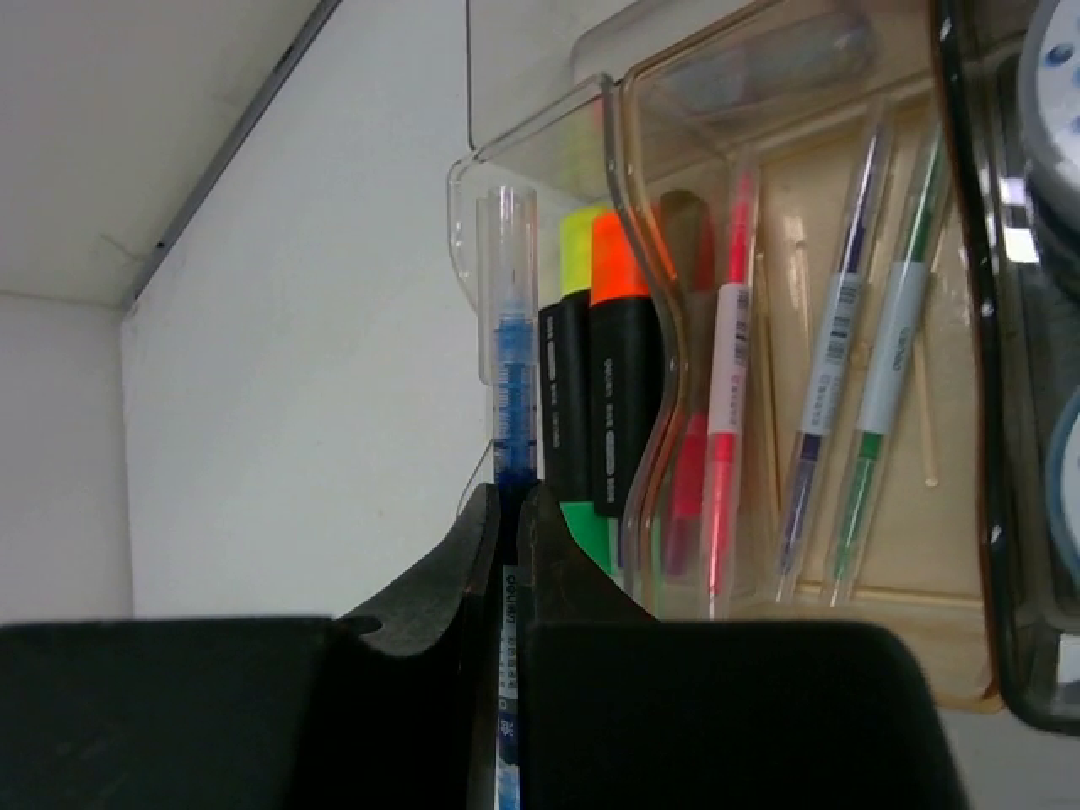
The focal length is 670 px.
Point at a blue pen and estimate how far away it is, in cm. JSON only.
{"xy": [508, 218], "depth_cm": 14.7}
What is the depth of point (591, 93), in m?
0.19
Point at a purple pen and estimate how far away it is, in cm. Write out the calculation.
Location: (868, 184)
Opposite edges: (779, 599), (885, 102)
Apparent size = √((885 - 779)² + (599 - 102)²) = 508 px
True size ≈ 15.5 cm
Distance from the camera = focal length · true size / apparent size = 670 · 15.5 / 508 = 20.4 cm
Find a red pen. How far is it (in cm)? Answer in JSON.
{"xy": [733, 302], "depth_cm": 20.4}
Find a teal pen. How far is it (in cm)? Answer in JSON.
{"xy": [923, 211], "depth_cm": 18.7}
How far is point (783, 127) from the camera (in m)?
0.21
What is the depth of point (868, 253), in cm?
19.8
